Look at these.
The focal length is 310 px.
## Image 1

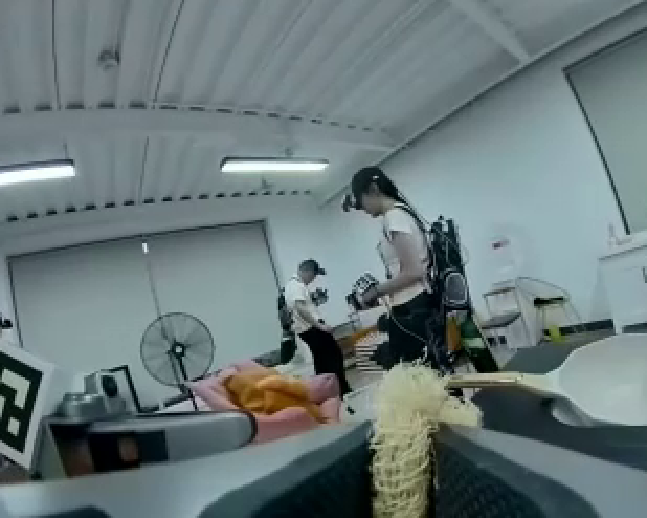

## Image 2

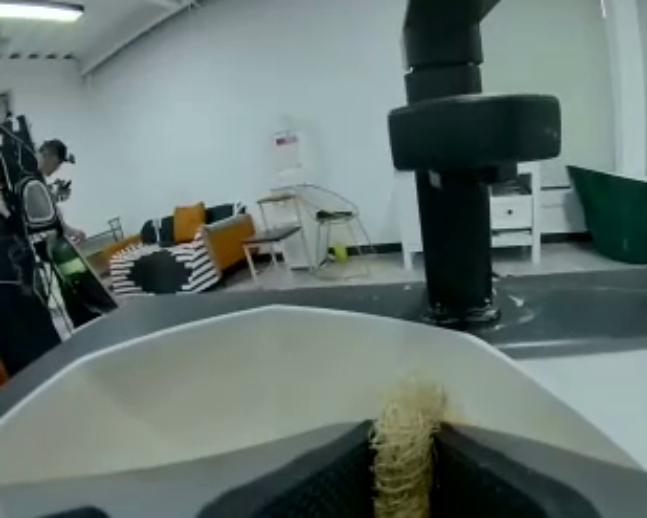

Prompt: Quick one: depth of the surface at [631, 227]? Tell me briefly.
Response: 1.43 metres, roughly.

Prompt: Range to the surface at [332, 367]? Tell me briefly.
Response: It's roughly 0.18 metres from the lens.

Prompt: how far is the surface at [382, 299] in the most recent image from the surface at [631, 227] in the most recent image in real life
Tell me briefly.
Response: Best guess: 2.26 metres.

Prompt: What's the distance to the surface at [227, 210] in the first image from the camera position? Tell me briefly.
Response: Somewhere near 4.88 metres.

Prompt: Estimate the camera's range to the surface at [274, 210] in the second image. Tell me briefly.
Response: 2.93 metres or so.

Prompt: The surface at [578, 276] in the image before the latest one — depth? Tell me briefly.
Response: 2.43 metres, roughly.

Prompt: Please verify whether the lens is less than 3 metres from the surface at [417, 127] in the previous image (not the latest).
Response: no

